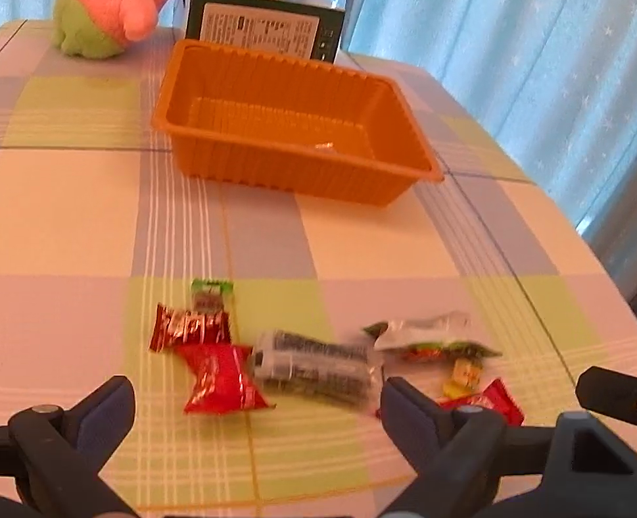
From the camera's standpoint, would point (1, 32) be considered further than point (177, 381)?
Yes

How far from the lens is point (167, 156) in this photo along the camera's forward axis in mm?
477

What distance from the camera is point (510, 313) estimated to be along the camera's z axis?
0.444 metres

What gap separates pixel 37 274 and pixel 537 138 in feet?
3.632

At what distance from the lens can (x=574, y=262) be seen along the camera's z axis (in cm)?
54.6

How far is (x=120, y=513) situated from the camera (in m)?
0.058

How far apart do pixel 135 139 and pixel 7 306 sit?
0.811ft

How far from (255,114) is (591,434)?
550 mm

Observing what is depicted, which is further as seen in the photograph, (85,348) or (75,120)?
(75,120)

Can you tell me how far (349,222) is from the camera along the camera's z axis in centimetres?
47.5

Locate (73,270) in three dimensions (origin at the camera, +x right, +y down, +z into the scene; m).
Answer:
(-0.184, 0.008, 0.338)

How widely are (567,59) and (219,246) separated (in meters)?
0.961

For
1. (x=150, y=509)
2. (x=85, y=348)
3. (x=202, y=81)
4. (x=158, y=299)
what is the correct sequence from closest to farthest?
(x=150, y=509), (x=85, y=348), (x=158, y=299), (x=202, y=81)

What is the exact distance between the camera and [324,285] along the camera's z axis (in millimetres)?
403

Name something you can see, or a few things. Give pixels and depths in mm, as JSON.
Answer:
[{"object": "orange tray", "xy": [292, 164], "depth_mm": 442}, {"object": "pink-green plush", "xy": [120, 4], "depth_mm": 554}, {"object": "dark silver packet", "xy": [315, 366], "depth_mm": 311}, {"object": "dark green box", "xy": [264, 29], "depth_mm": 594}, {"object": "silver-green packet", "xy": [429, 339], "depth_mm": 350}]

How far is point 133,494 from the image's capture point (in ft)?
0.777

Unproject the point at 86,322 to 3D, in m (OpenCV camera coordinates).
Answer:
(-0.158, 0.044, 0.308)

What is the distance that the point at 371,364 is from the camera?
330mm
